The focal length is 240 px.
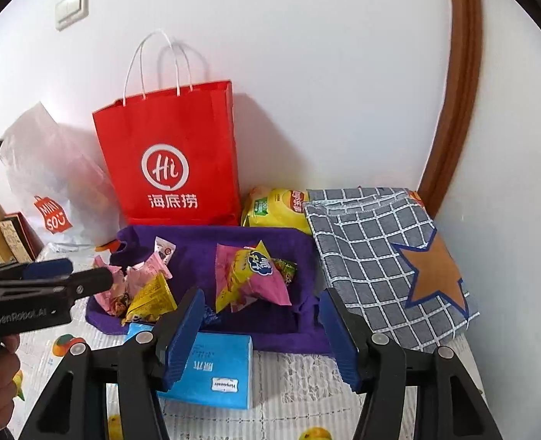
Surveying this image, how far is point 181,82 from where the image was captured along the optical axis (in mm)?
356

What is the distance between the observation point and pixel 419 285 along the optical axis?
1.088ft

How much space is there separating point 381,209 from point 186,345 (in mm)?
439

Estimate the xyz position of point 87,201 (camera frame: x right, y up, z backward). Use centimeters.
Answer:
(-34.2, 4.0, -34.9)

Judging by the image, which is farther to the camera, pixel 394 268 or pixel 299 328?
pixel 394 268

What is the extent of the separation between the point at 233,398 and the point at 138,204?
360 millimetres

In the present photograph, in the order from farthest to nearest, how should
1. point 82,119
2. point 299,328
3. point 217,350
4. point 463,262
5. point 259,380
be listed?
point 463,262 → point 82,119 → point 299,328 → point 259,380 → point 217,350

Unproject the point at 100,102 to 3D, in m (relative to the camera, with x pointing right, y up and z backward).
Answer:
(-0.339, 0.243, -0.345)

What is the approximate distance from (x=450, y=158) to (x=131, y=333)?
0.68 m

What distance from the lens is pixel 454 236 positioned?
1.459 feet

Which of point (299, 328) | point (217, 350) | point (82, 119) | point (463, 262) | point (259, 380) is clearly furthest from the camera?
point (463, 262)

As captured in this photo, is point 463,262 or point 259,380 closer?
point 259,380

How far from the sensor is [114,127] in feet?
0.96

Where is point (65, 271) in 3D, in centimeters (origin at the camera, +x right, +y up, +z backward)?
(-20.0, -4.8, -16.3)

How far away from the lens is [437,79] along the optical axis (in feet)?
1.16

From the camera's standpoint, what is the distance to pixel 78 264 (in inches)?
14.36

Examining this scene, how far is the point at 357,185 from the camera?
523 millimetres

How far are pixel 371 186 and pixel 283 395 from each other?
0.47 meters

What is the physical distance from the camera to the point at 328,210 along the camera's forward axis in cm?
44.3

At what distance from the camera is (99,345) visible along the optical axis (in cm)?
25.0

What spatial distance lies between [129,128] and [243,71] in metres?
0.21

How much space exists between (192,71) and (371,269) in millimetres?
458
